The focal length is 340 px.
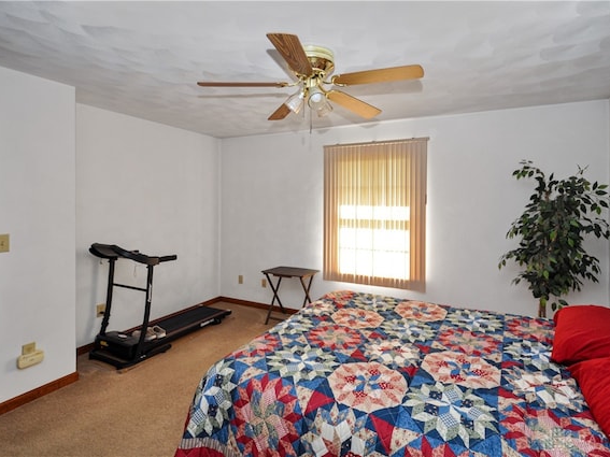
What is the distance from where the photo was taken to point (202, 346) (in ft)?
11.7

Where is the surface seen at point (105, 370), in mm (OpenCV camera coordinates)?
(-1732, 1239, 3068)

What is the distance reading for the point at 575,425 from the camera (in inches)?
48.5

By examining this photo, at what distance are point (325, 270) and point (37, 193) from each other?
2.90 m

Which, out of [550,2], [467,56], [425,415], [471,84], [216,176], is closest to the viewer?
[425,415]

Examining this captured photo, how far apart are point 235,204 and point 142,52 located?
2907mm

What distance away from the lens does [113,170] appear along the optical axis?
363 cm

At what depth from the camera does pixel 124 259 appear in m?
3.73

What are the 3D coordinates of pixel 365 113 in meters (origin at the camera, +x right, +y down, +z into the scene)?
(0.40, -0.77, 2.28)

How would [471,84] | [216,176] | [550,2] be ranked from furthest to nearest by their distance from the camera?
[216,176]
[471,84]
[550,2]

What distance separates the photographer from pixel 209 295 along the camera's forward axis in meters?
4.94

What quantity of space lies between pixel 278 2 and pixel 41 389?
3.11 m

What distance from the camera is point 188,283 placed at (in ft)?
15.1

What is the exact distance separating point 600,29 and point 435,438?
7.23 feet

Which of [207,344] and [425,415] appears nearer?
[425,415]

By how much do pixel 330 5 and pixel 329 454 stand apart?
1.95 meters

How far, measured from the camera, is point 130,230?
12.6ft

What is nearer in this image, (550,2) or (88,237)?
(550,2)

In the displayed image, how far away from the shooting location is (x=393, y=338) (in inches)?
81.1

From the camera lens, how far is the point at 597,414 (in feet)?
4.09

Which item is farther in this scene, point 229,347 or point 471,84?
point 229,347

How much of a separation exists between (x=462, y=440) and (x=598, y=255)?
111 inches

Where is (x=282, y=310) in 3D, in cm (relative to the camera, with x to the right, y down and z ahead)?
(-29, 107, 453)
